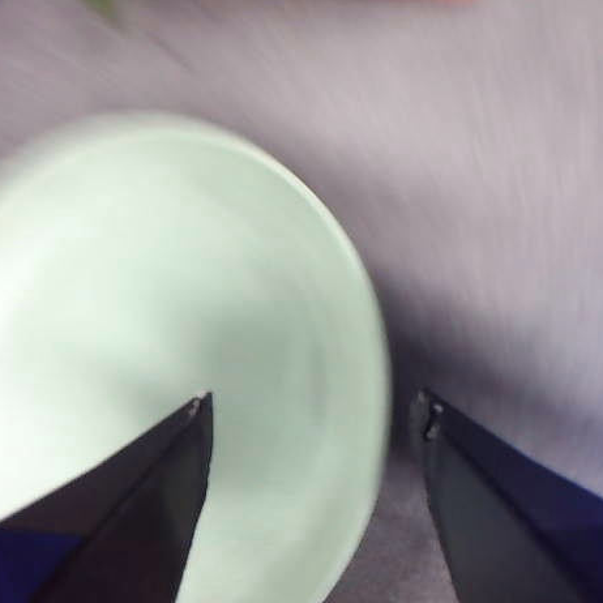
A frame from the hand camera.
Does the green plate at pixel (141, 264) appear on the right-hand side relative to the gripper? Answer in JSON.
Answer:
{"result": false}
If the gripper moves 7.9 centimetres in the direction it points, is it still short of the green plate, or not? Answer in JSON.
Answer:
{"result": true}
